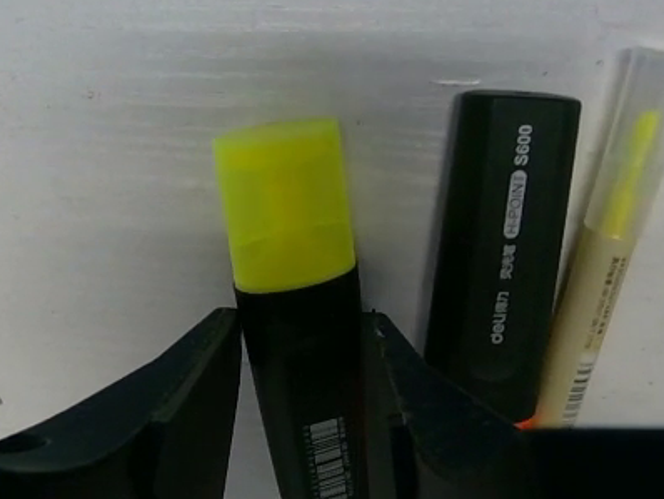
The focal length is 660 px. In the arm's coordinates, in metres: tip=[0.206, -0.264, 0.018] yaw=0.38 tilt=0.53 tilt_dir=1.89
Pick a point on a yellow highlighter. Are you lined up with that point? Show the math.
Yellow highlighter: pixel (659, 79)
Spot straight below the gripper: (299, 325)
Gap right in the picture ≈ 0.074 m
Gap up in the picture ≈ 0.054 m
Picture right, in the arm's axes = (cos(yaw), sin(yaw)) = (cos(0.38), sin(0.38)) = (0.929, 0.371)
Picture up, in the arm's axes = (-sin(yaw), cos(yaw)) = (-0.371, 0.929)
Move = gap right × picture right + gap up × picture up = 0.074 × (0.929, 0.371) + 0.054 × (-0.371, 0.929) = (0.049, 0.078) m
New position = tip + move = (0.206, -0.264) + (0.049, 0.078) = (0.255, -0.186) m
Length of the move = √(0.049² + 0.078²) = 0.092 m
Lined up (within 0.02 m)? 0.092 ≥ 0.02, so no
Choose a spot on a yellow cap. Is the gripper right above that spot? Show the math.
Yellow cap: pixel (281, 179)
Spot straight below the gripper: (299, 325)
Gap right in the picture ≈ -0.004 m
Gap up in the picture ≈ 0.037 m
Picture right, in the arm's axes = (cos(yaw), sin(yaw)) = (cos(0.38), sin(0.38)) = (0.929, 0.371)
Picture up, in the arm's axes = (-sin(yaw), cos(yaw)) = (-0.371, 0.929)
Move = gap right × picture right + gap up × picture up = -0.004 × (0.929, 0.371) + 0.037 × (-0.371, 0.929) = (-0.017, 0.033) m
New position = tip + move = (0.206, -0.264) + (-0.017, 0.033) = (0.189, -0.231) m
Length of the move = √((-0.017)² + 0.033²) = 0.037 m
Lined up (within 0.02 m)? 0.037 ≥ 0.02, so no
